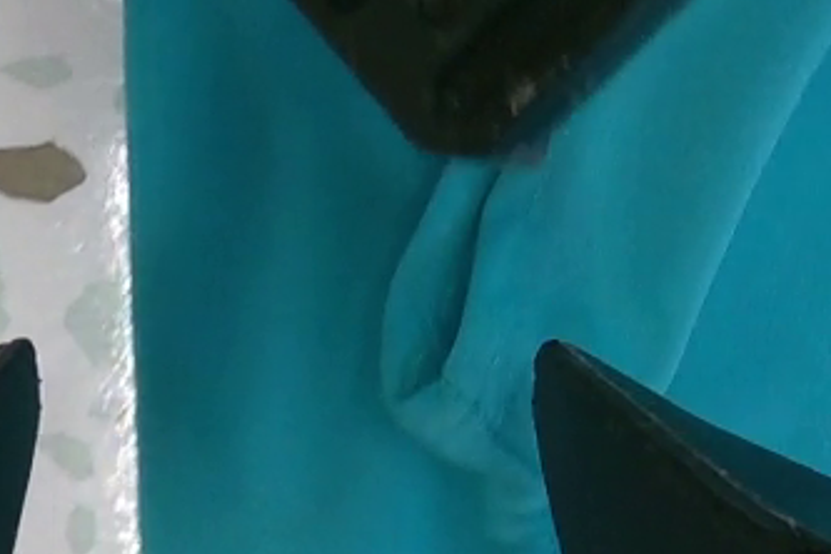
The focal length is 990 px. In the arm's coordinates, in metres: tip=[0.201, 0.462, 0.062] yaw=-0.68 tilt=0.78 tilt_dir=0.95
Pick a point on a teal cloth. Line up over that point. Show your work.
Teal cloth: pixel (802, 220)
Going straight down, the gripper lands at: (297, 319)
Gap right in the image ≈ 0.097 m
Gap up in the image ≈ 0.020 m
Image right, in the arm's axes = (cos(yaw), sin(yaw)) = (cos(-0.68), sin(-0.68)) = (0.778, -0.629)
Image up, in the arm's axes = (-sin(yaw), cos(yaw)) = (0.629, 0.778)
Move = gap right × image right + gap up × image up = 0.097 × (0.778, -0.629) + 0.020 × (0.629, 0.778) = (0.088, -0.045) m
Goal = tip + move = (0.201, 0.462) + (0.088, -0.045) = (0.289, 0.417) m
Distance to move = √(0.088² + (-0.045)²) = 0.099 m
Lined up to begin with (within 0.02 m)? 0.099 ≥ 0.02, so no
